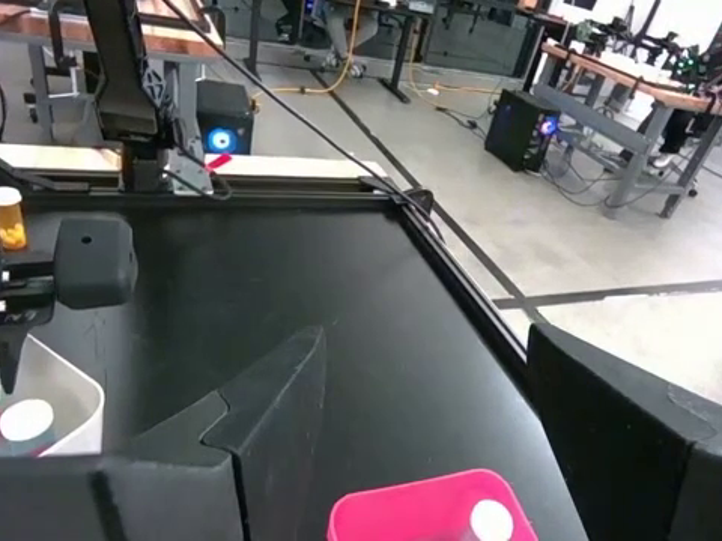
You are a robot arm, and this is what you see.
**Would the white cap seen at <24, 420> survive a crop that discards everything to the left of the gripper?**
No

**Where should a highlight box go to cover the white cap seen at <24, 420>, left or right?**
Left

